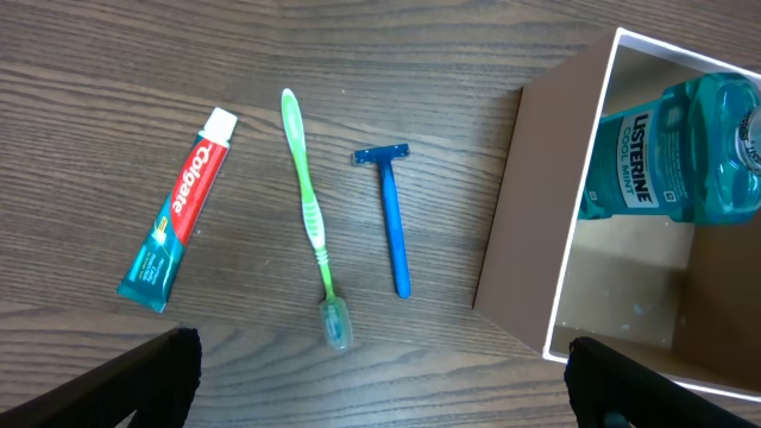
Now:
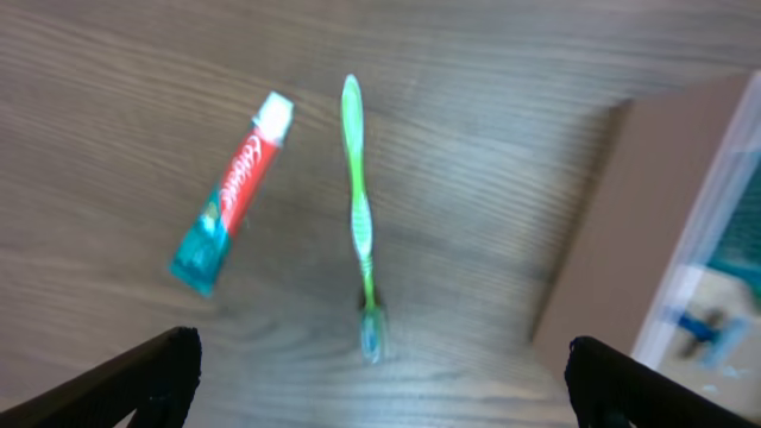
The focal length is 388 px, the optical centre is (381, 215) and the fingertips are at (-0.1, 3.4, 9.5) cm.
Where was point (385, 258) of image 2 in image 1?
[337, 250]
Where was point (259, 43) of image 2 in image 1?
[198, 67]
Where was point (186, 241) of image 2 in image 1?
[136, 261]
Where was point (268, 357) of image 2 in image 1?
[233, 366]
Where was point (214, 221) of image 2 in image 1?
[166, 235]
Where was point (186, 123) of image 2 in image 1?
[130, 146]
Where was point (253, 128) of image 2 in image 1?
[201, 141]
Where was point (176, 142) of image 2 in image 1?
[120, 165]
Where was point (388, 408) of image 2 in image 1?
[361, 397]
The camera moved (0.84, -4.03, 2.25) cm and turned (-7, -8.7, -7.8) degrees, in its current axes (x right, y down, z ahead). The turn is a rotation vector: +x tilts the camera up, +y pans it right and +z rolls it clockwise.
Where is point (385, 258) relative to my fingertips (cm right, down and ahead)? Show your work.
Match in image 1: (337, 250)
Lens distortion: small
With the camera's turn undone = (337, 250) rotated by (7, 8.7, 7.8) degrees = (395, 200)
Disparity in y = 200 − 258 = -58 px
Pixels from centre = 200 − 215 = -15 px
Depth = (focal length × move down − pixels from centre × move ahead) ÷ disparity = (388 × (-4.03) − (-15) × 2.25) ÷ (-58) = (-1563.64 − (-33.75)) ÷ (-58) = -1529.89 ÷ (-58) = 26.4 cm
Right of the camera = (x − centre x) × depth ÷ focal length = (385 − 381) × 26.4 ÷ 388 = 0.3 cm
Down from the camera = (y − centre y) × depth ÷ focal length = (258 − 215) × 26.4 ÷ 388 = 2.9 cm
From the fingertips = (right, down, depth) − fingertips = (0.3, 2.9, 26.4) − (-0.1, 3.4, 9.5) = (0.4, -0.5, 16.9) cm
Between the fingers? no
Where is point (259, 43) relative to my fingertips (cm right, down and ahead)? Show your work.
Match in image 1: (198, 67)
Lens distortion: small
With the camera's turn undone = (198, 67) rotated by (7, 8.7, 7.8) degrees = (282, 0)
Disparity in y = 0 − 43 = -43 px
Pixels from centre = 0 − 215 = -215 px
Depth = (focal length × move down − pixels from centre × move ahead) ÷ disparity = (388 × (-4.03) − (-215) × 2.25) ÷ (-43) = (-1563.64 − (-483.75)) ÷ (-43) = -1079.89 ÷ (-43) = 25.1 cm
Right of the camera = (x − centre x) × depth ÷ focal length = (259 − 381) × 25.1 ÷ 388 = -7.9 cm
Down from the camera = (y − centre y) × depth ÷ focal length = (43 − 215) × 25.1 ÷ 388 = -11.1 cm
From the fingertips = (right, down, depth) − fingertips = (-7.9, -11.1, 25.1) − (-0.1, 3.4, 9.5) = (-7.8, -14.5, 15.6) cm
Between the fingers? no
